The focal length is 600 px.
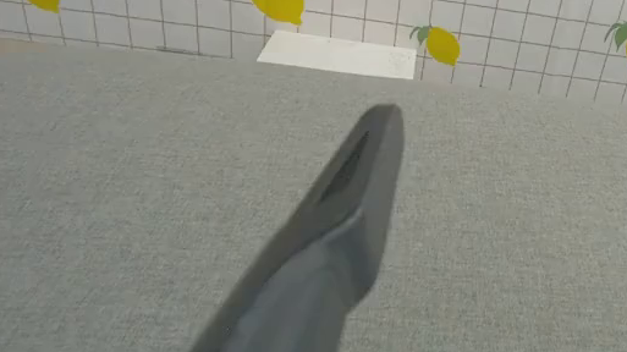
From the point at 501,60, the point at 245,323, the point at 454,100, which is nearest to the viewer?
the point at 245,323

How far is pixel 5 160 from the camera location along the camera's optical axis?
33.7cm

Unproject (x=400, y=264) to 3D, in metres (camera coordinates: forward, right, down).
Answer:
(0.270, 0.037, 0.038)

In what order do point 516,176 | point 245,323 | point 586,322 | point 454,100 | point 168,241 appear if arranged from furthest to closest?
1. point 454,100
2. point 516,176
3. point 168,241
4. point 586,322
5. point 245,323

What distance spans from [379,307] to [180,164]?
133 millimetres

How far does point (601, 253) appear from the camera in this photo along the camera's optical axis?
0.271 metres

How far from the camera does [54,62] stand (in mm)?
421

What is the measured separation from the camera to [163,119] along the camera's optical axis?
365 mm

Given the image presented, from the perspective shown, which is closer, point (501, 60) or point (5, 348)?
point (5, 348)

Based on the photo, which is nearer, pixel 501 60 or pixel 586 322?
pixel 586 322

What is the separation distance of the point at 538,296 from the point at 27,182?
236 mm

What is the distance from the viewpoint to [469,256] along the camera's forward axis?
0.896 ft

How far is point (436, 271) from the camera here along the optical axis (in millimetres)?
266

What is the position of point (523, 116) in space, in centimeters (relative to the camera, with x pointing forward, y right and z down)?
(37.0, 13.1, -3.6)

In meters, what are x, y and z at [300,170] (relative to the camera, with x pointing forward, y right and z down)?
(0.325, -0.006, -0.003)

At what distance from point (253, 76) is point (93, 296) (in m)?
0.183

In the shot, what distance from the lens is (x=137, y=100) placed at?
0.380m

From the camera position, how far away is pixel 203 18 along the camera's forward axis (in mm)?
907

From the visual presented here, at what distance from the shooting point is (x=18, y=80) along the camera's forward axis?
1.320ft

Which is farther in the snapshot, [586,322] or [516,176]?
[516,176]

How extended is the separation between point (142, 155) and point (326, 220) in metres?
0.264

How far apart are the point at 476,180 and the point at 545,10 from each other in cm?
57.8
